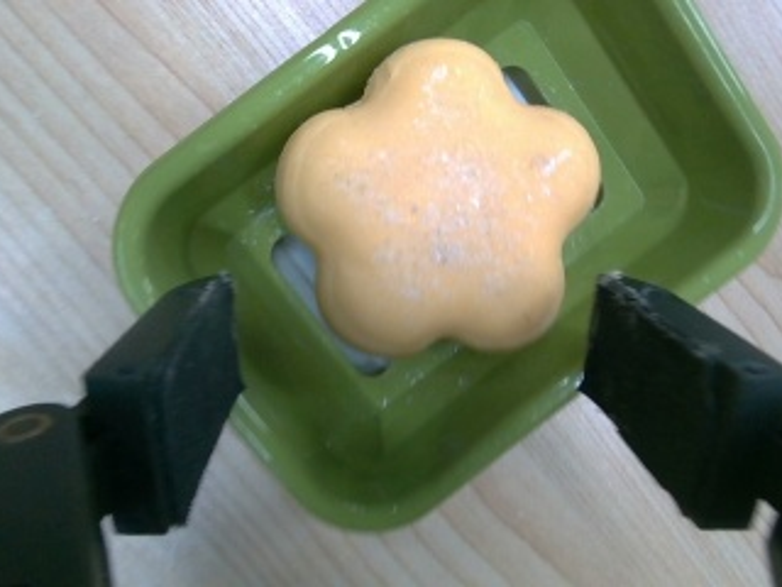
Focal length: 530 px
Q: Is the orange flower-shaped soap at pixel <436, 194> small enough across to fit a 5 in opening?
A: Yes.
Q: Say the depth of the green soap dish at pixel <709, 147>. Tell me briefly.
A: 4.5 in, roughly.
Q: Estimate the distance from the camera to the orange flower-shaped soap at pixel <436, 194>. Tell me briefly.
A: Close to 3.1 in.
